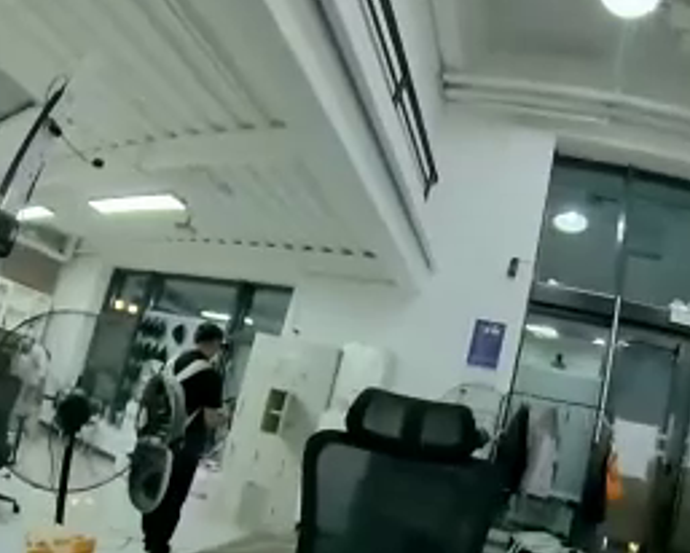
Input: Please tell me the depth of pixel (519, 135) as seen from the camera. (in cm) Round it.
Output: 444 cm.
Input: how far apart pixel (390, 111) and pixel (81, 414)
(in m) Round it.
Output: 2.29 m.
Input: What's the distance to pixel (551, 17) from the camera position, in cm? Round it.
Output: 375 cm.
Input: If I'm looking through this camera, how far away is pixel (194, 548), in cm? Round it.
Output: 249 cm.
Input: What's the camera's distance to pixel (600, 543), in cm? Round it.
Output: 262 cm.
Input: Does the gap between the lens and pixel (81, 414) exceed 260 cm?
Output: Nope.
